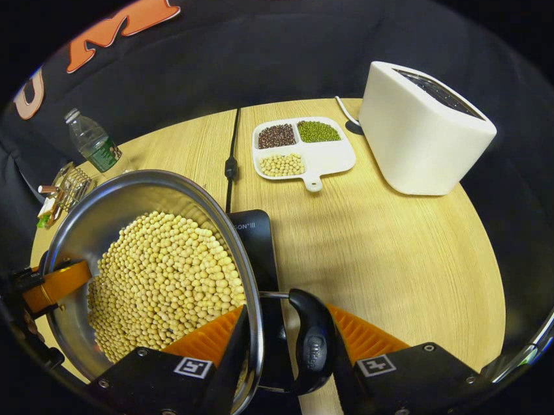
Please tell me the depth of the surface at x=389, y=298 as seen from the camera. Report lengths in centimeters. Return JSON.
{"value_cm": 17.7}
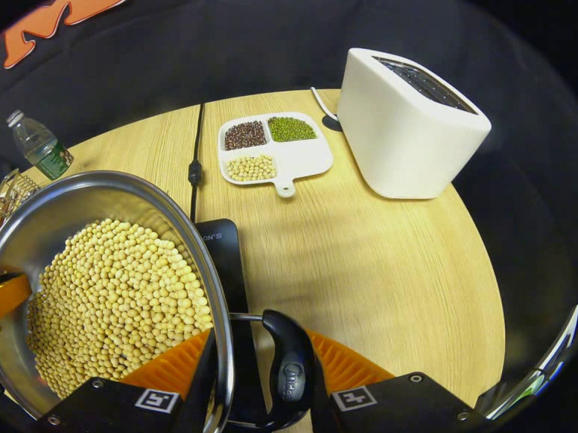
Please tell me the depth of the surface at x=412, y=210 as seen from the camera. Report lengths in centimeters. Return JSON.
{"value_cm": 29.0}
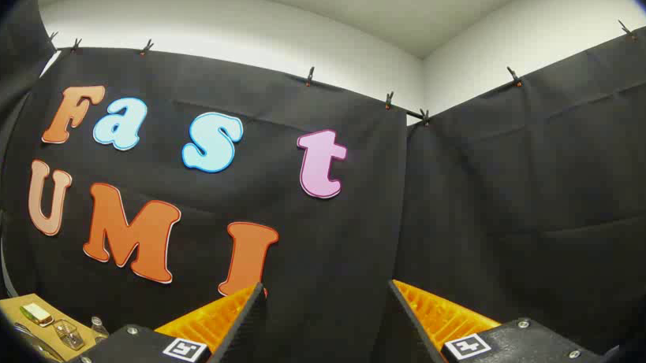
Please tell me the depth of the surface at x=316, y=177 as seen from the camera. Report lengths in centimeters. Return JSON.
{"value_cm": 75.7}
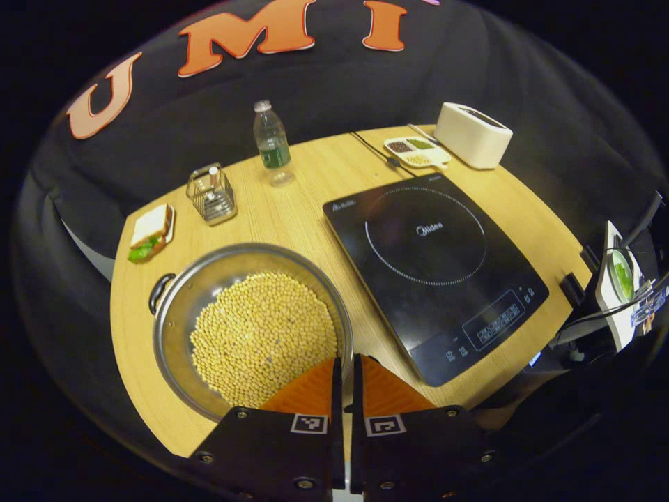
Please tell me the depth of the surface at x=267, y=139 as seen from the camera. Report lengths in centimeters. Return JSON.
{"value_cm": 36.1}
